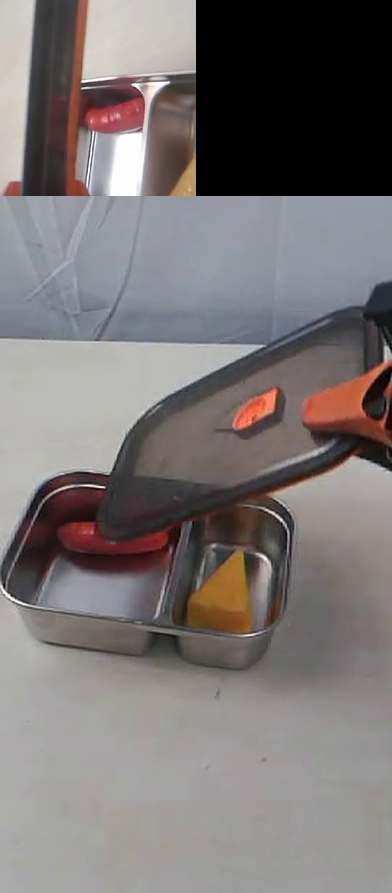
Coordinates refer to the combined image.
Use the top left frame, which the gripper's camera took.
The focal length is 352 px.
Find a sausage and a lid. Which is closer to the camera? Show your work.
Sausage: pixel (114, 115), depth ~ 35.2 cm
Lid: pixel (51, 63), depth ~ 7.5 cm
Compare the depths: 7.5 < 35.2
Closer: lid
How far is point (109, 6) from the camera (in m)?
0.424
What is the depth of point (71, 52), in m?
0.076
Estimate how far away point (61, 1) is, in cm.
7.5
